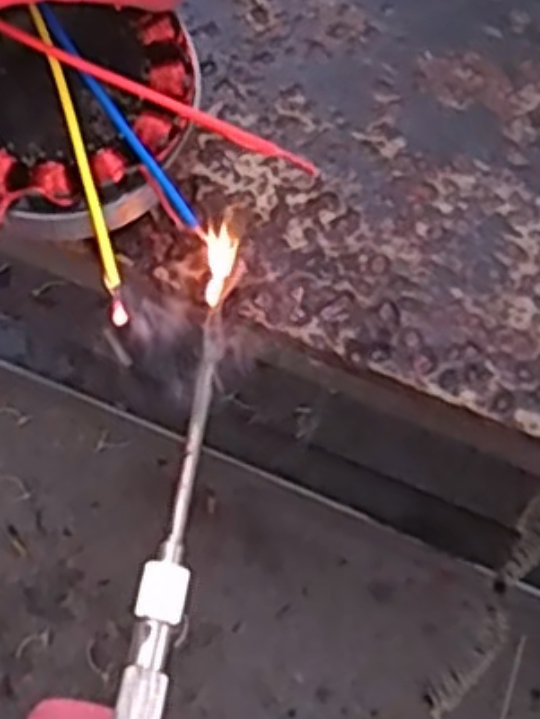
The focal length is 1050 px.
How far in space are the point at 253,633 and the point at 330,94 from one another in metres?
0.584

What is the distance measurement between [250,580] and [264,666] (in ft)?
0.207

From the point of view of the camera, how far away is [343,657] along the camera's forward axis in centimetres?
85.7

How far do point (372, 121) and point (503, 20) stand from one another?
6.2 centimetres

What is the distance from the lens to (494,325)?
0.341m

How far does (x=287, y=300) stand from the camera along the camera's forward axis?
0.336 m

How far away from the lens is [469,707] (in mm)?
851

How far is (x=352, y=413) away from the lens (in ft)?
2.860

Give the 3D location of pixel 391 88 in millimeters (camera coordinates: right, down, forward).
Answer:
(42, -93, 357)

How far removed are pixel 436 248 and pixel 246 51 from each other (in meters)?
0.094

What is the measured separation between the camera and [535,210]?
1.153 ft

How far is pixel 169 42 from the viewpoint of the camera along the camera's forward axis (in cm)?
31.7

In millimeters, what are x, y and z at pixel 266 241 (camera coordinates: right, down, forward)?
(-1, -39, 340)

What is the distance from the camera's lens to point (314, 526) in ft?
2.837

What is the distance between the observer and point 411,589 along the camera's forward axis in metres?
0.870

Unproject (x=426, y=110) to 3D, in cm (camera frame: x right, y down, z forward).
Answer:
(5.3, -8.5, 35.6)
